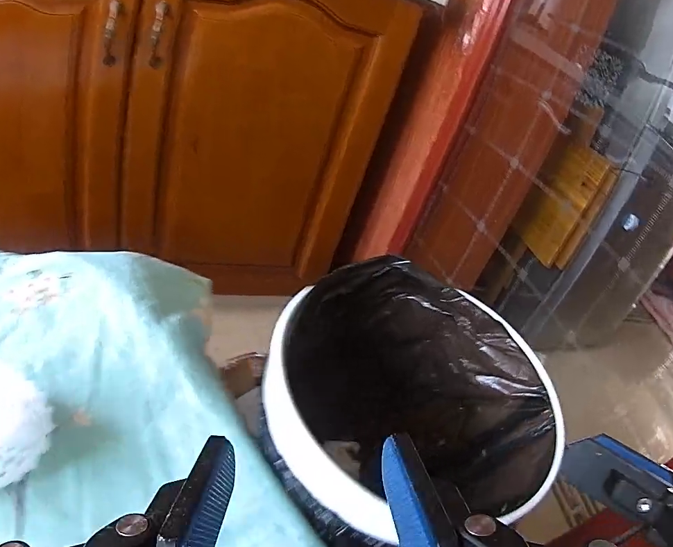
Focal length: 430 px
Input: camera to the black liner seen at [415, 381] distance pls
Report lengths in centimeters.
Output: 34.9
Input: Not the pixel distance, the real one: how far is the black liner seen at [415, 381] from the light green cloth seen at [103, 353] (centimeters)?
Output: 24.5
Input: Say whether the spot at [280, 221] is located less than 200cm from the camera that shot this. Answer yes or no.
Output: yes
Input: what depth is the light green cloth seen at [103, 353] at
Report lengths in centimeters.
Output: 22.4
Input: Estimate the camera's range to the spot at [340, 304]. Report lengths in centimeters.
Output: 30.0
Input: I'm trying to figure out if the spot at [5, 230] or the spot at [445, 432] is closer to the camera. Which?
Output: spot at [445, 432]
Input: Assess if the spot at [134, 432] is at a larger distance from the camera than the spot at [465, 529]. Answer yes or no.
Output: yes
